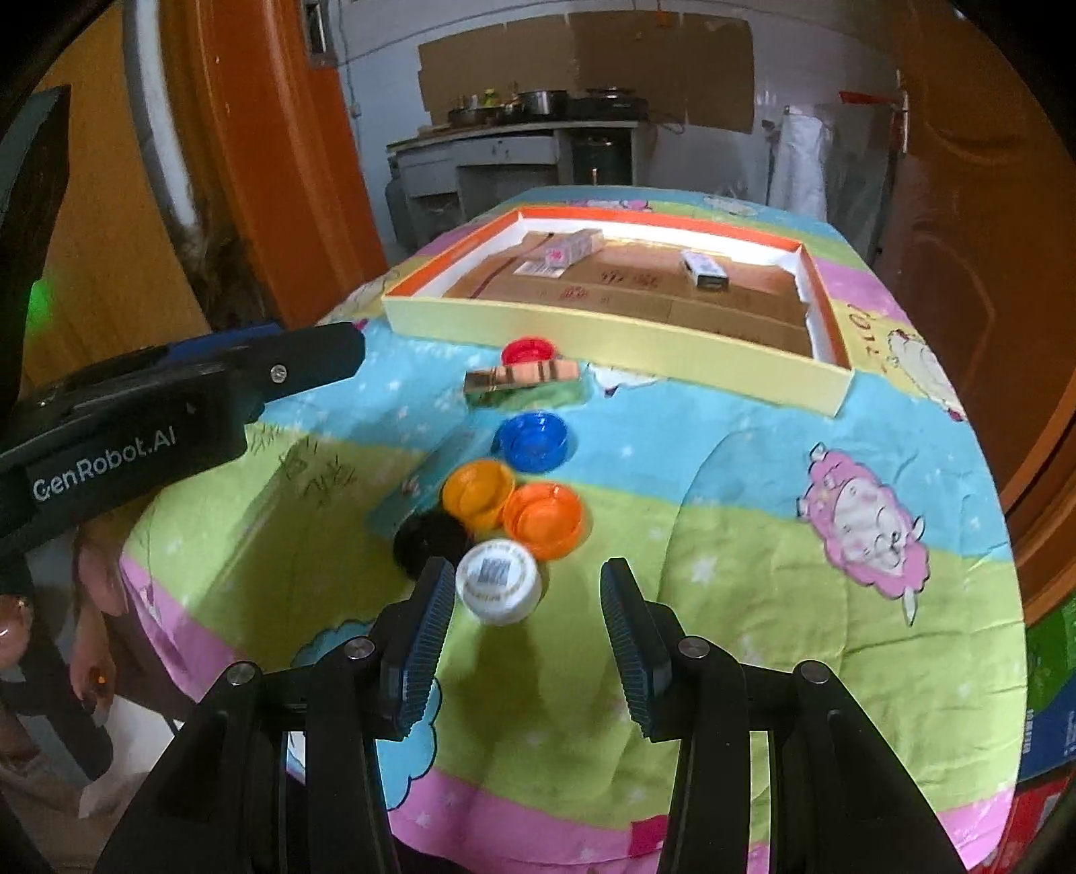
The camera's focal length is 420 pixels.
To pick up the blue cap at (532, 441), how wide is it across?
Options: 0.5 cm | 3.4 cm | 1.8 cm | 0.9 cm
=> 3.4 cm
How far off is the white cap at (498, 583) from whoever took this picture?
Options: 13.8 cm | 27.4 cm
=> 13.8 cm
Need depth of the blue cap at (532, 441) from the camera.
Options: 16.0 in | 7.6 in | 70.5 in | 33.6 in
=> 7.6 in
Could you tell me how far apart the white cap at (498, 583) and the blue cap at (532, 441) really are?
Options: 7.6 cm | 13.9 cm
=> 7.6 cm
